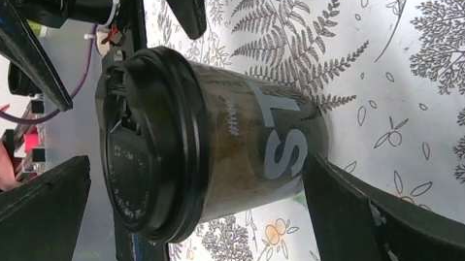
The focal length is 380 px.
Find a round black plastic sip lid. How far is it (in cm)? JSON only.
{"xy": [151, 110], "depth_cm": 14.6}
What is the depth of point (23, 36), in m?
0.14
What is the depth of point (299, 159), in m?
0.19
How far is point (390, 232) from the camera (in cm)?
8.3
